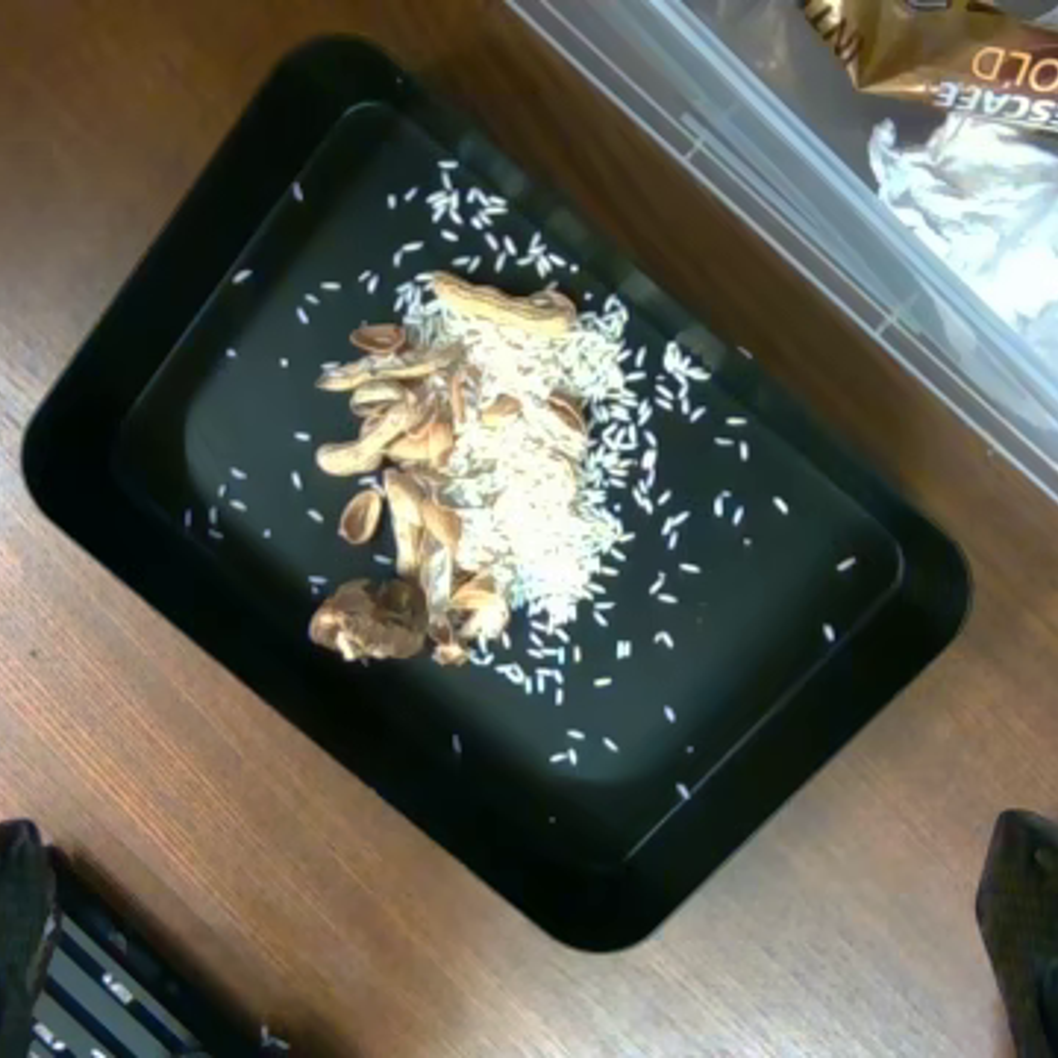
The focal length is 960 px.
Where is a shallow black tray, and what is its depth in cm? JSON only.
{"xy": [821, 606], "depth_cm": 33.5}
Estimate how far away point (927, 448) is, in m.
0.322
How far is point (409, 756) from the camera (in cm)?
35.5
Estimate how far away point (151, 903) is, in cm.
38.8
